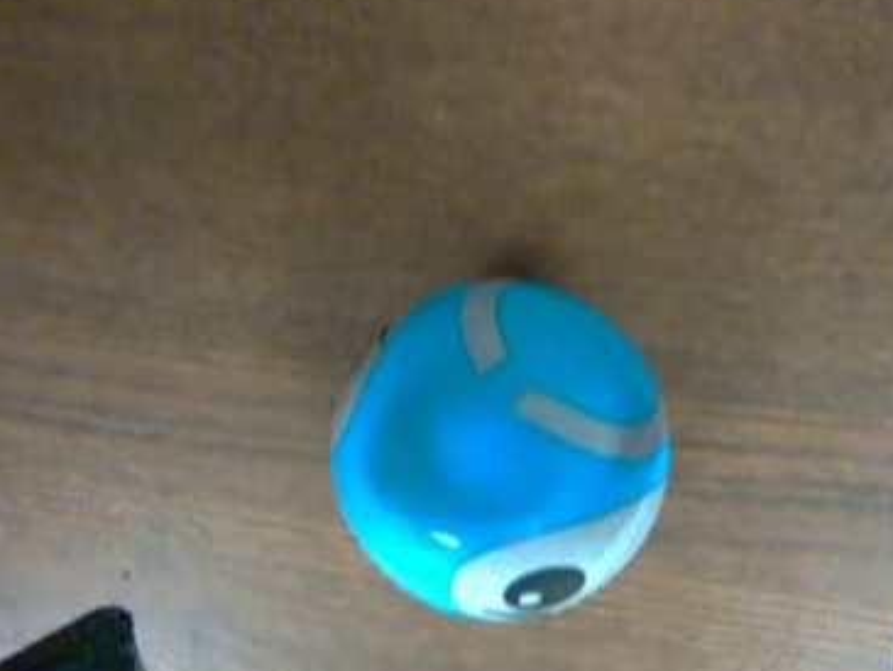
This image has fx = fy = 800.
[request] Hey, how wide's the round blue-and-grey toy at column 502, row 446?
[reply] ~5.6 centimetres.
